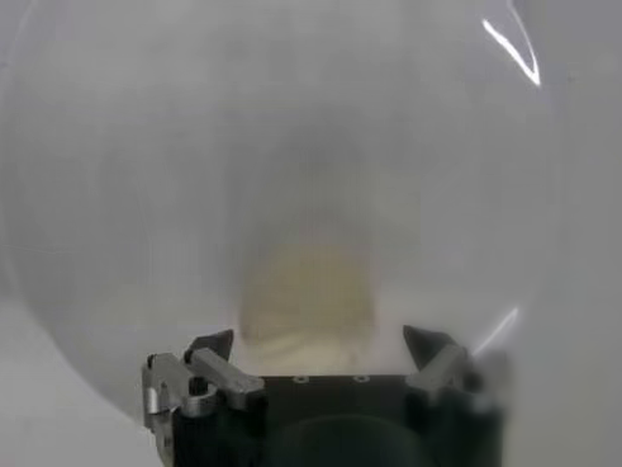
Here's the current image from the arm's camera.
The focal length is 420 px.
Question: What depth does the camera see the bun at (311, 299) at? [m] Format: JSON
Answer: {"answer_m": 0.248}

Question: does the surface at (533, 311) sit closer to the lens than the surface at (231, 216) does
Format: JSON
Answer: {"answer": false}

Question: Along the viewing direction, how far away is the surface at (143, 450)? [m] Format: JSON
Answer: {"answer_m": 0.230}

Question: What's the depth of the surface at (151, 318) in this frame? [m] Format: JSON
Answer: {"answer_m": 0.222}

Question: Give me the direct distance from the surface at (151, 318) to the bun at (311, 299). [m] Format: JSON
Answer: {"answer_m": 0.090}

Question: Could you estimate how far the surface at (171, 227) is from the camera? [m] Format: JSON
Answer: {"answer_m": 0.223}

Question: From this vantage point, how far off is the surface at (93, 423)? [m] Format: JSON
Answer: {"answer_m": 0.222}

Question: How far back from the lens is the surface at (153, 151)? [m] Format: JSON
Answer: {"answer_m": 0.216}

